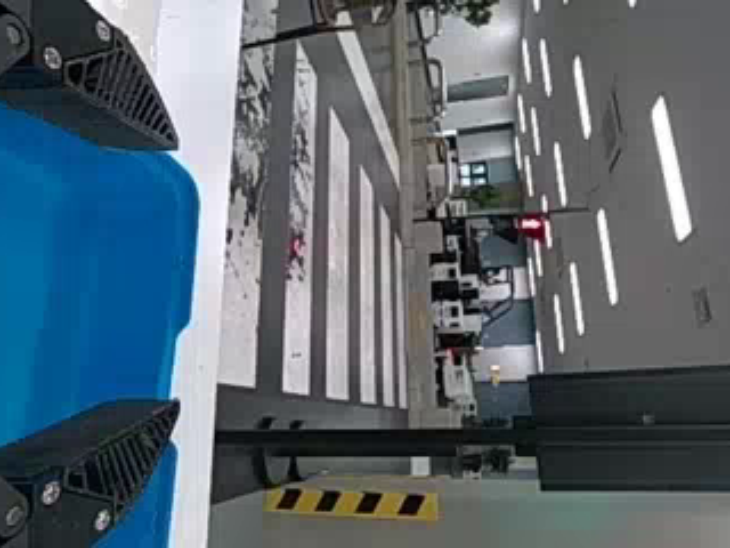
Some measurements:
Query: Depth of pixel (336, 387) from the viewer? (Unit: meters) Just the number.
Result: 3.410
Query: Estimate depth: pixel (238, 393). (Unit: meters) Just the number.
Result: 2.087
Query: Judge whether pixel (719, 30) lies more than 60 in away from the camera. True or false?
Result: True
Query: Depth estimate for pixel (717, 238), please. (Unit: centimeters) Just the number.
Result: 328.8
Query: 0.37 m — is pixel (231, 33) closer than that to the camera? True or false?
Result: False
